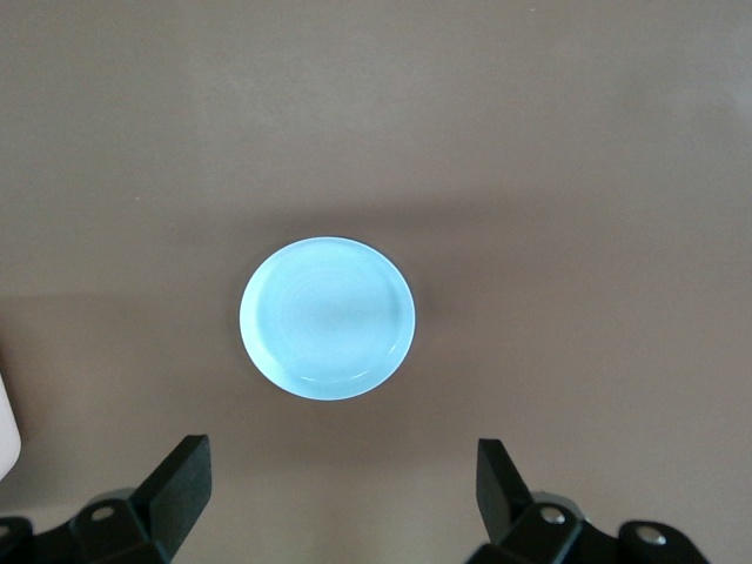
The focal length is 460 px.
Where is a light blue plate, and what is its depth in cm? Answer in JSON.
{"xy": [327, 308], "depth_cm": 49.6}
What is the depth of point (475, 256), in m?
0.496
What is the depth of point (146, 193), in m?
0.451
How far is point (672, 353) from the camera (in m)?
0.549
